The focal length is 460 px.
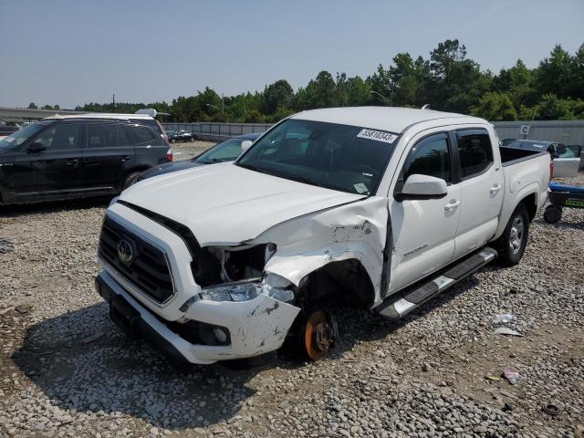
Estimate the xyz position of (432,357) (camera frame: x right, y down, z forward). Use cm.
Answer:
(121, 118, 395)

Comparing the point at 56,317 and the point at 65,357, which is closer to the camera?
the point at 65,357

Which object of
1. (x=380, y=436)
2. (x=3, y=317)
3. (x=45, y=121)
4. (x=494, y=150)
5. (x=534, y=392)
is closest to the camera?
(x=380, y=436)

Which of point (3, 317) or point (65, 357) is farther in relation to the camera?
point (3, 317)

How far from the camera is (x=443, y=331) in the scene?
14.5 ft

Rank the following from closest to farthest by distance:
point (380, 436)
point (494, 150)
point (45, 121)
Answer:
1. point (380, 436)
2. point (494, 150)
3. point (45, 121)

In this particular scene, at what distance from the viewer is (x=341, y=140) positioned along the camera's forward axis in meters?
4.25

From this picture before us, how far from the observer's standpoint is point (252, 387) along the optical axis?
3342 millimetres

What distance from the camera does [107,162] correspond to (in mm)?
9219

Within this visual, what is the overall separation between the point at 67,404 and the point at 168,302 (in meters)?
1.02

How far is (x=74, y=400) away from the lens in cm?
308

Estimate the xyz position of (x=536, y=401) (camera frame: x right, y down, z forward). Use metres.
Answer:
(1.81, 1.35, 3.42)

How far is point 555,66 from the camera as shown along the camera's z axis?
5912cm

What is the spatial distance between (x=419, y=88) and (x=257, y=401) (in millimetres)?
81993

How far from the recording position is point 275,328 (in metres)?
2.95

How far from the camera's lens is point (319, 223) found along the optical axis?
10.5 ft

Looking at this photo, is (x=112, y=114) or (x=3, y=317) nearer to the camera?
(x=3, y=317)

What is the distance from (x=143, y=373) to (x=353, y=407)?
155 centimetres

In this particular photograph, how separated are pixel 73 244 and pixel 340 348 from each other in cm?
449

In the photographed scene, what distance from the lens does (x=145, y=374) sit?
3.41 meters

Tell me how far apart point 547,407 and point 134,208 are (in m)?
3.35

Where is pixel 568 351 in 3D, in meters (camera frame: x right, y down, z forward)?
(2.51, 1.21, 4.19)

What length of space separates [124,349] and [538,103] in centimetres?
6549
